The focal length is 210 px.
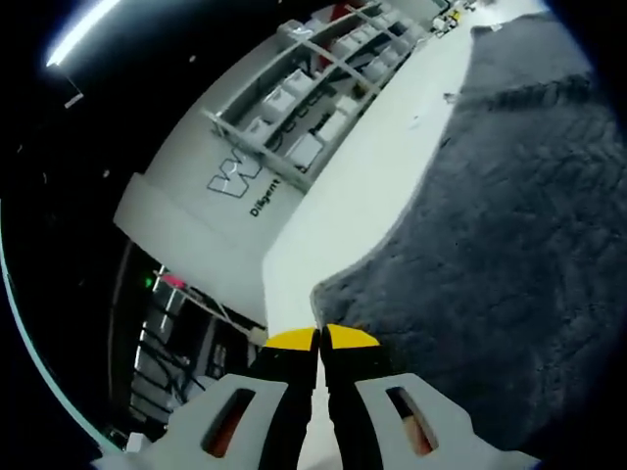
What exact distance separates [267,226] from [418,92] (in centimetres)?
221.3

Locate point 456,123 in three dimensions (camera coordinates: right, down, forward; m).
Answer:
(0.231, -0.183, 0.249)

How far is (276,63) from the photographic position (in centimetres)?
173.8

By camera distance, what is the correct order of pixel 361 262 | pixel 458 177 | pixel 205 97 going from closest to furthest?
1. pixel 458 177
2. pixel 361 262
3. pixel 205 97

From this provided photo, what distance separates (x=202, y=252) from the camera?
7.229 ft

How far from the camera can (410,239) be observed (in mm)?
225

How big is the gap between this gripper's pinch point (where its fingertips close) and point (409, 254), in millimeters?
142

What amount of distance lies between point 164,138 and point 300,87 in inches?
72.49

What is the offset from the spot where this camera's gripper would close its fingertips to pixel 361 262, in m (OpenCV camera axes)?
(0.065, -0.011, 0.160)

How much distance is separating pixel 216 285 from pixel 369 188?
2.392 metres

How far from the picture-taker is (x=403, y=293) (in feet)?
0.558

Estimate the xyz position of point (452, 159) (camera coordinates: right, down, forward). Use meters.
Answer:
(0.184, -0.103, 0.224)

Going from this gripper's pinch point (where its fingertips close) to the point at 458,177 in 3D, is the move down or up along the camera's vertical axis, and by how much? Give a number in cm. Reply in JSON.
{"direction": "up", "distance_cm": 11.8}

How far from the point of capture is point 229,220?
2.308 metres

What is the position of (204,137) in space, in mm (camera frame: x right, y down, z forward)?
(-1423, -1228, 2138)

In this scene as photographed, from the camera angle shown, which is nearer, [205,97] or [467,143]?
[467,143]

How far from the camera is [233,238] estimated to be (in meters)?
2.331

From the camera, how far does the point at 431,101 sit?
1.219 ft

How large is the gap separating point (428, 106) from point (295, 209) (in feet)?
7.430

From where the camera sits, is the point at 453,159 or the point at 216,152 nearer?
the point at 453,159

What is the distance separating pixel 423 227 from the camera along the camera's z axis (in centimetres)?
21.6

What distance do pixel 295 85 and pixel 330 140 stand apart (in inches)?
30.70

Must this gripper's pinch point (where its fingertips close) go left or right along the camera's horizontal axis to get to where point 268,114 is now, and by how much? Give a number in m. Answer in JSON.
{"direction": "left", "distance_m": 0.518}

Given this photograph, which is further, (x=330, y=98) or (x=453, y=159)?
(x=330, y=98)

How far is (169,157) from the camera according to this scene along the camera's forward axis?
199.8 centimetres

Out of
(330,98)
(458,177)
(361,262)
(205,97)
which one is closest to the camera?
(458,177)

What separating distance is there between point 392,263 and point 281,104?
2.182 meters
